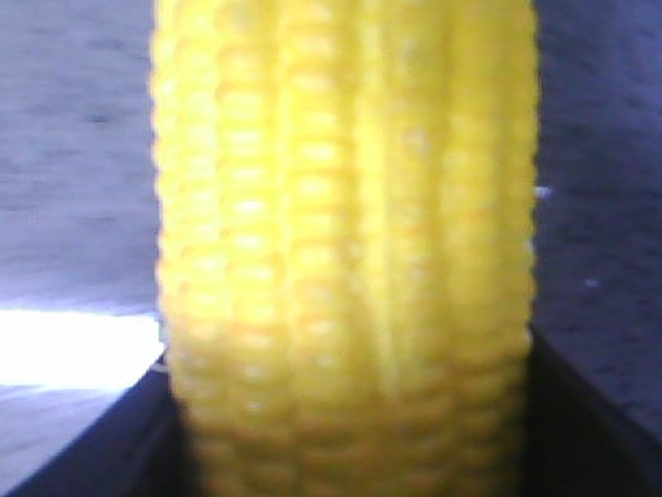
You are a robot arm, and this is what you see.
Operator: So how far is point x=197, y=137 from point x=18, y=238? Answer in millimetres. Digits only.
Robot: 98
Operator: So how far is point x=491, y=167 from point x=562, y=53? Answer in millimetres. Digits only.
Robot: 84
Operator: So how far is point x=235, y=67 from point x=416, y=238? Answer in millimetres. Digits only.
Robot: 29
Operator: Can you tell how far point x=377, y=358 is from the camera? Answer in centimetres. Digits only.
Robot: 9.1
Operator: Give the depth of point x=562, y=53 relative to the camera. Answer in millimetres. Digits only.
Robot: 164
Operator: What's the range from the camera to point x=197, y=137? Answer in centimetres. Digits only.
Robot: 9.4
